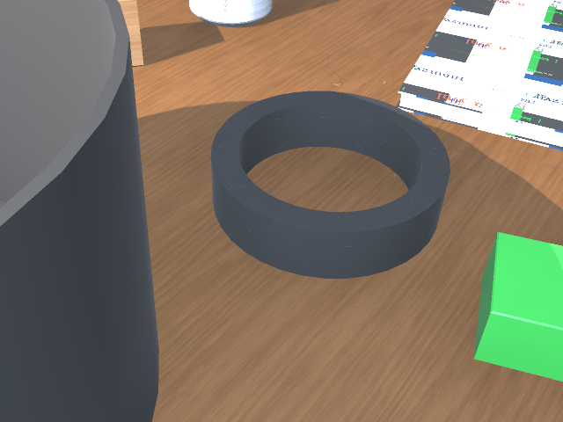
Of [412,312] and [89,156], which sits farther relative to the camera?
[412,312]

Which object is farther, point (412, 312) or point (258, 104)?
point (258, 104)

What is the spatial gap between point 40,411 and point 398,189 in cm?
20.0

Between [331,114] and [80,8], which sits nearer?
[80,8]

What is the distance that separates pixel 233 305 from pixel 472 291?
90 mm

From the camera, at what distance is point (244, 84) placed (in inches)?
14.30

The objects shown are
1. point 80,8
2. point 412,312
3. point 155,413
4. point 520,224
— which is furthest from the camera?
point 520,224

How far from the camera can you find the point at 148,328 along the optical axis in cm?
18.8

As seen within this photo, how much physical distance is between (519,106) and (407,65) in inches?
2.98

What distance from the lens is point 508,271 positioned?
0.743ft

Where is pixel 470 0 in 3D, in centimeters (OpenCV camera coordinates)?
(12.2, -13.7, 43.4)

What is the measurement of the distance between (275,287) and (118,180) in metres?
0.120

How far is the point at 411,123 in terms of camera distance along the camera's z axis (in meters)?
0.296

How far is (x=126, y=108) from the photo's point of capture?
14.3cm

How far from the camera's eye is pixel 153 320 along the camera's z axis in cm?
20.3

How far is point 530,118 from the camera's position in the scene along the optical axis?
328 millimetres

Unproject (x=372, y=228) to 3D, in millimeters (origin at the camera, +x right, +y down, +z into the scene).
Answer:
(33, 6, 242)

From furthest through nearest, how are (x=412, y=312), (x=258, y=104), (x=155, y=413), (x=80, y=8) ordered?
1. (x=258, y=104)
2. (x=412, y=312)
3. (x=155, y=413)
4. (x=80, y=8)

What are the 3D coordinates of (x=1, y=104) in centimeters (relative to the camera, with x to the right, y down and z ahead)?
(-10.2, -3.9, 24.4)

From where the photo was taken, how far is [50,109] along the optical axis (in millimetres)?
233

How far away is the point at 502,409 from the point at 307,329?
0.226 feet

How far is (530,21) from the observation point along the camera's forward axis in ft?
1.353

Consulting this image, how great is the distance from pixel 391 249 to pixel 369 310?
1.00 inches
